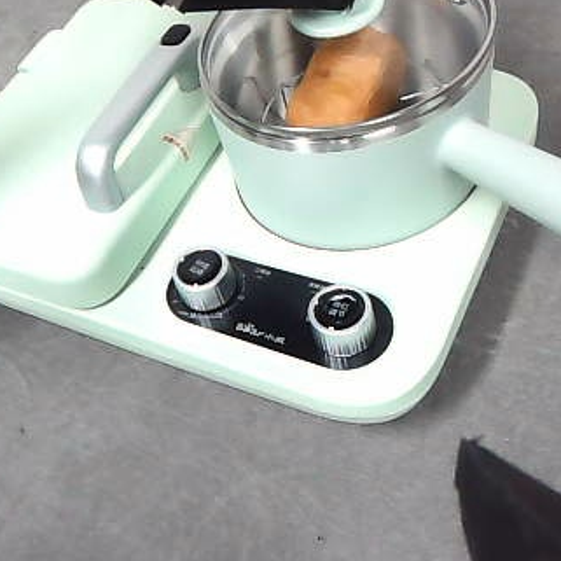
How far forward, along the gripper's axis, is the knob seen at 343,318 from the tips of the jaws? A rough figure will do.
Roughly 10 inches.
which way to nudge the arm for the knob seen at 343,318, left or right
I'm going with right.
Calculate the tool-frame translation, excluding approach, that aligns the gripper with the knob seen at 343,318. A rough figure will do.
Shift 3 inches right and 4 inches down.
